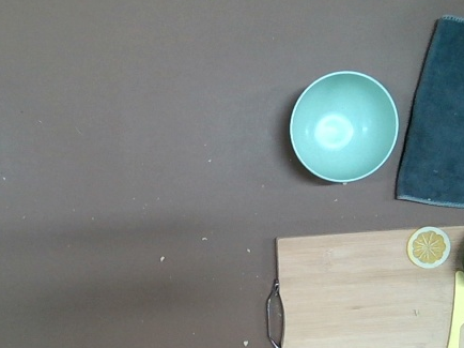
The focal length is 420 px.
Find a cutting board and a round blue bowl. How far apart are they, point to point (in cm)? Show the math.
Cutting board: at (367, 315), depth ≈ 58.3 cm
Round blue bowl: at (345, 120), depth ≈ 54.5 cm
Offset across the image ≈ 26.8 cm
Depth offset = 58.3 − 54.5 = 3.8 cm
Total distance = √(offset across the image² + depth offset²) = √(26.8² + 3.8²) = 27.1 cm
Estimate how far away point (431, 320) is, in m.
0.584
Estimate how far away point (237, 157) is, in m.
0.567
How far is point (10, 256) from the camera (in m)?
0.592
